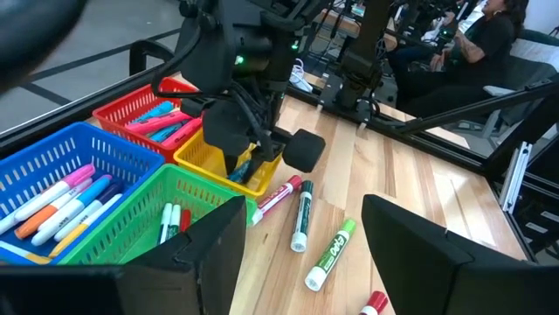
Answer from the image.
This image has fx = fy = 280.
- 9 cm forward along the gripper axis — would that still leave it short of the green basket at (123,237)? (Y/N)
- Y
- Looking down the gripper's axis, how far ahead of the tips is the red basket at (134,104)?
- About 31.5 cm along the axis.
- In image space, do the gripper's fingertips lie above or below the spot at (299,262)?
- The gripper's fingertips appear above the spot at (299,262) in the photo.
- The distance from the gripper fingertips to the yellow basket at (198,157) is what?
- It measures 30.7 cm.
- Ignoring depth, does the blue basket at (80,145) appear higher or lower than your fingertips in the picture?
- In the picture, the blue basket at (80,145) appears higher than the fingertips.
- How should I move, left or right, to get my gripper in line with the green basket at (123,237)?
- left
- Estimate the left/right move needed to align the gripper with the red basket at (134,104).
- Around 22.4 cm left.
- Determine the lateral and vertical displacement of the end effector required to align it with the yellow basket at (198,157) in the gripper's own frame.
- You'd move 12.5 cm left and 7.3 cm down.
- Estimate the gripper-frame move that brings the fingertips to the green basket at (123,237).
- It's 16.5 cm left, 10.9 cm down and 13.5 cm forward.
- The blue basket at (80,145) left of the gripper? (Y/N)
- Y
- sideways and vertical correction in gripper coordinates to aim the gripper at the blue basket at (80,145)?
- The alignment correction needed for the blue basket at (80,145) in the tool frame is 24.7 cm left and 4.1 cm down.
